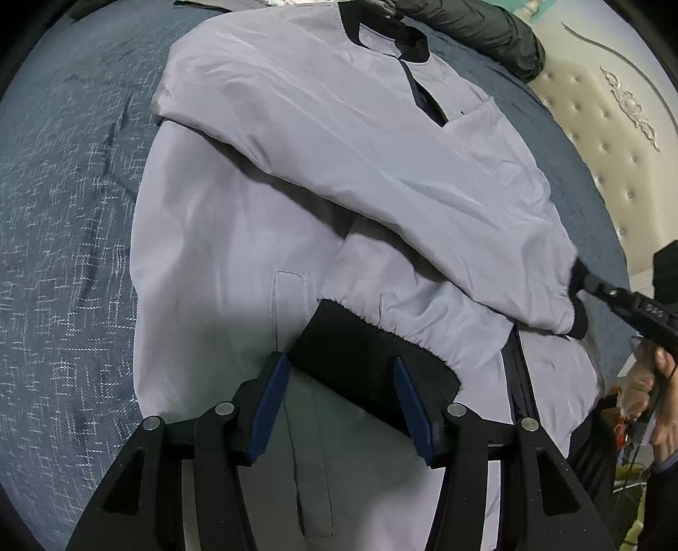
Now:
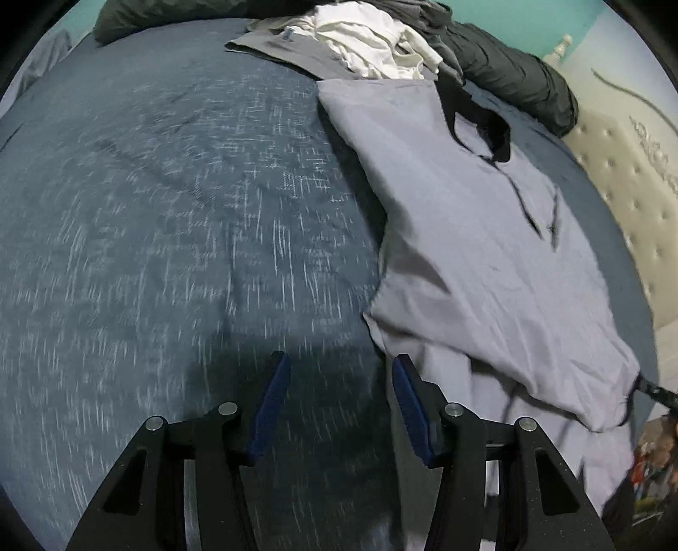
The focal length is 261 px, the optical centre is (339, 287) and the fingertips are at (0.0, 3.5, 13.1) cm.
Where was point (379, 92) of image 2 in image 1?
[270, 10]
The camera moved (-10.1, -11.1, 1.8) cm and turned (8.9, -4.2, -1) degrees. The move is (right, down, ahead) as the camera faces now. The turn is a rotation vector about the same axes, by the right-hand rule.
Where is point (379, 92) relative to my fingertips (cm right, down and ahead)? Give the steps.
In image 1: (270, 10)
Lens distortion: too large to triangulate
Estimated depth ≈ 20.5 cm
Right of the camera ≈ 4.0 cm
Down from the camera ≈ -19.5 cm
From the fingertips = (right, down, depth) - fingertips = (4.0, -19.5, 20.5) - (0.0, 3.5, 13.1) = (4.0, -23.0, 7.4) cm
Between the fingers? no
